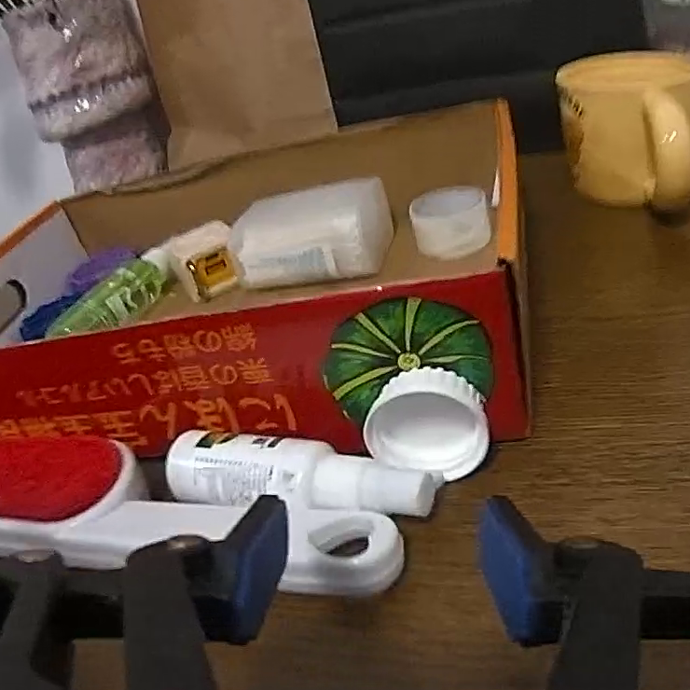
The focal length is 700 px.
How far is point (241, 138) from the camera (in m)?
0.616
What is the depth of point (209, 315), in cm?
23.1
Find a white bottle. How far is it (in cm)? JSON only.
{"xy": [262, 468], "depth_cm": 22.5}
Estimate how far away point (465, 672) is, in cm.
17.2
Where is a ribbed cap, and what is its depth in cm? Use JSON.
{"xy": [430, 431], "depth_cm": 23.1}
